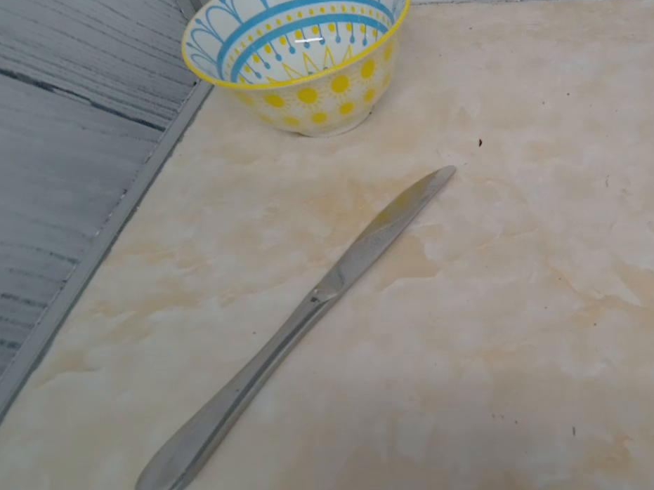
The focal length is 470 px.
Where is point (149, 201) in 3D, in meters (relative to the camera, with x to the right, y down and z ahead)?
(-0.089, -0.021, 0.293)

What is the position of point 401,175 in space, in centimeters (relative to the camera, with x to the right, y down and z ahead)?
(4.1, -3.4, 25.0)

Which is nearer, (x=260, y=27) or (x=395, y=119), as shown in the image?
(x=395, y=119)

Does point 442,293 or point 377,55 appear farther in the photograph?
point 377,55

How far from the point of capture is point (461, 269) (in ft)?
0.664

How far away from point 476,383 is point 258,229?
134 millimetres

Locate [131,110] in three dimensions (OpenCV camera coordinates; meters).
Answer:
(-0.132, -0.090, 0.400)

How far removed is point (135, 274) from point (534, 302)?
0.189 metres

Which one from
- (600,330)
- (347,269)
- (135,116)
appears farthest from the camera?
(135,116)

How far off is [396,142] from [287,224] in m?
0.074

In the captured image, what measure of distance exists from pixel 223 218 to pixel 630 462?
215mm

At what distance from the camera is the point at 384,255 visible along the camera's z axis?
221 mm

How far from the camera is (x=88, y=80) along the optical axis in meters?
0.372

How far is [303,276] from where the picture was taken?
228 millimetres

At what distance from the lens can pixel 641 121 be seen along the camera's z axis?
0.223m

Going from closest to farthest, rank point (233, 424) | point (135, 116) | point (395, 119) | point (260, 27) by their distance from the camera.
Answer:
point (233, 424), point (395, 119), point (260, 27), point (135, 116)

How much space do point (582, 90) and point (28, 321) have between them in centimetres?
34.5

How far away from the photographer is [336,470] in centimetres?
17.0

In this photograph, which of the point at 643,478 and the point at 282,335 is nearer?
the point at 643,478

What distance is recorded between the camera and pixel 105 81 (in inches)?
15.05

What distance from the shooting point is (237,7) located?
30.6cm

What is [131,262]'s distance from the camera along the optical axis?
267 millimetres

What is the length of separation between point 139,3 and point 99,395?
292 mm
